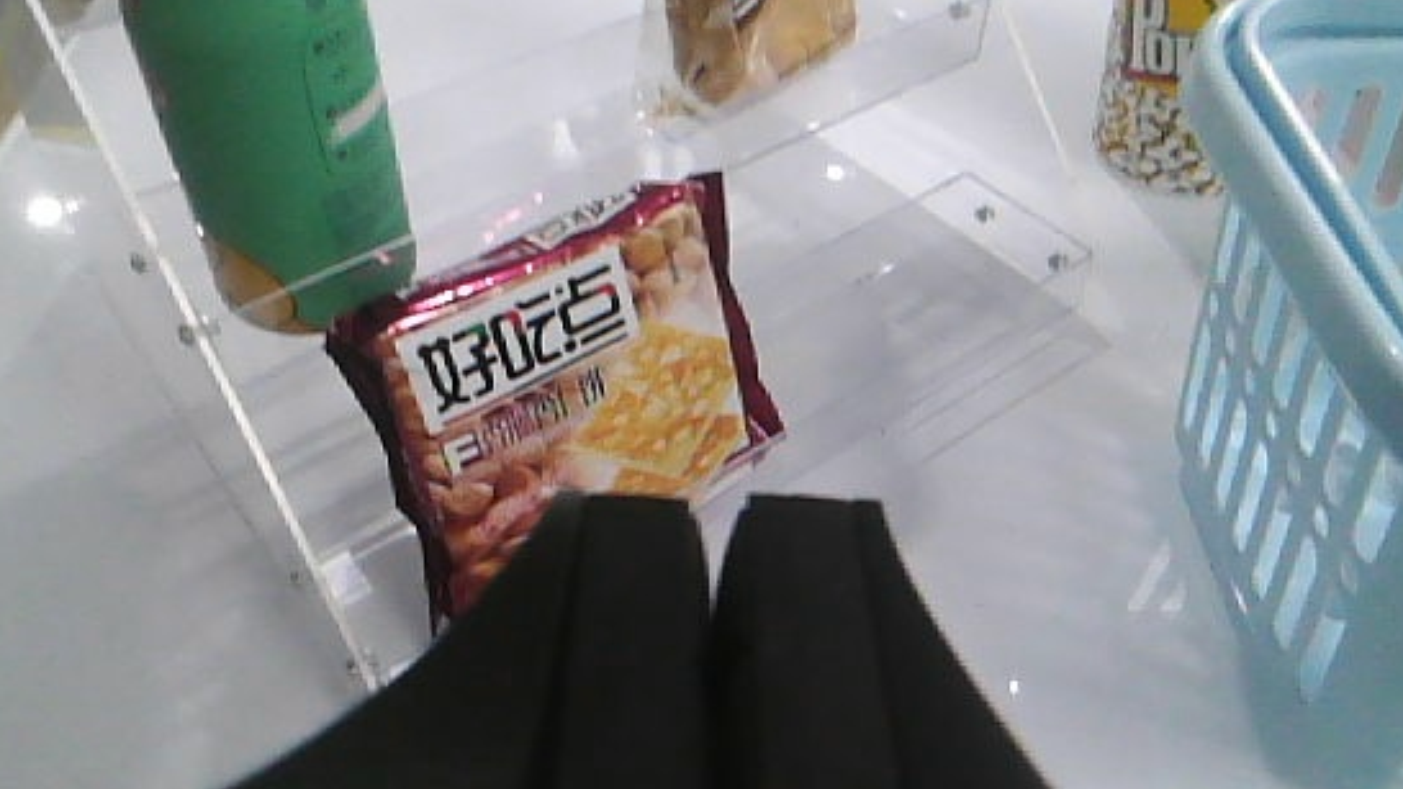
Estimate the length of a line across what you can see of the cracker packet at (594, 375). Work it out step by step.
Physical span ≈ 13.4 cm
Endpoints: (390, 471), (737, 309)
Apparent span = √((737 - 390)² + (471 - 309)²) = 383 px
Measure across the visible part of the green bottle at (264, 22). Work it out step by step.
Physical span ≈ 6.3 cm
Endpoints: (134, 51), (362, 2)
Apparent span = √((362 - 134)² + (51 - 2)²) = 233 px
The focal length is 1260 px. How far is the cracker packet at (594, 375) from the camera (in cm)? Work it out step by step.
Distance from the camera = focal length · physical span / apparent span = 1260 · 13.4 / 383 = 44.1 cm
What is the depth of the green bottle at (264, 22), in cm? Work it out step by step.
Distance from the camera = focal length · physical span / apparent span = 1260 · 6.3 / 233 = 34.1 cm
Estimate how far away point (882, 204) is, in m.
0.63
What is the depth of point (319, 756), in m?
0.07
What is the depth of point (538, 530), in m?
0.10
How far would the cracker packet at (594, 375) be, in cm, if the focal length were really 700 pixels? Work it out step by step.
Distance from the camera = focal length · physical span / apparent span = 700 · 13.4 / 383 = 24.5 cm
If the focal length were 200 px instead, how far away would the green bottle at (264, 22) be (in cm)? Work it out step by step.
Distance from the camera = focal length · physical span / apparent span = 200 · 6.3 / 233 = 5.4 cm
